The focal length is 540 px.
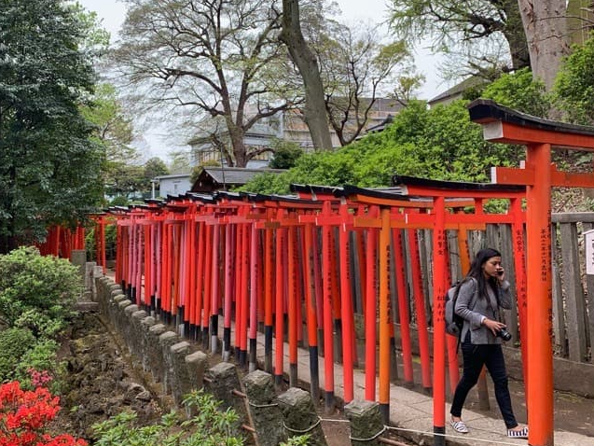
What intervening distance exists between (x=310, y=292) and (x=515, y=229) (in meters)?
2.28

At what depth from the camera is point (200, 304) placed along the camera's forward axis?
9.07 meters

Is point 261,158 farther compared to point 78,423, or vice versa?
point 261,158

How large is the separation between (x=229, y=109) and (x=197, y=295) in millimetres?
20726

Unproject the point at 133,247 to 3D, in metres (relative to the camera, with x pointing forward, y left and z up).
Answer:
(13.18, 4.07, -0.61)

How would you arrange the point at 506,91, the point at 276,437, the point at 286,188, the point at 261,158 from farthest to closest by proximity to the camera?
1. the point at 261,158
2. the point at 286,188
3. the point at 506,91
4. the point at 276,437

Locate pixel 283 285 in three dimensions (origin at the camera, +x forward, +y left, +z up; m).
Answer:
(6.75, 0.18, -0.78)

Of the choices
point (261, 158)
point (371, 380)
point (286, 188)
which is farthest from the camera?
point (261, 158)

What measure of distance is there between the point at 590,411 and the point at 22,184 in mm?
12344

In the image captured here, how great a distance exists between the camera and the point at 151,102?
2797 centimetres

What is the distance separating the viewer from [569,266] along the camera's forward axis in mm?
5733

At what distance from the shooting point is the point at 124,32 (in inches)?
1043

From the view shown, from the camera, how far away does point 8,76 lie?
12.0 meters

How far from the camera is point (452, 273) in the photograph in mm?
7281

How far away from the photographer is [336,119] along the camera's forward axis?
30190 millimetres

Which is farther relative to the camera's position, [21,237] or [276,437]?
[21,237]

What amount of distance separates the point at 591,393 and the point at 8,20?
1338 cm

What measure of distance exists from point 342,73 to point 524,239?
2274 centimetres

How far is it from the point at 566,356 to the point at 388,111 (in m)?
46.1

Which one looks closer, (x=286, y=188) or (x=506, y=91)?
(x=506, y=91)

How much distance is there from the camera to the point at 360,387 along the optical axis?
627 cm

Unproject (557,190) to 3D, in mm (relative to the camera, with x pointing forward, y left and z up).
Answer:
(10397, -4903, 623)

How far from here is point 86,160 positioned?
13639 mm
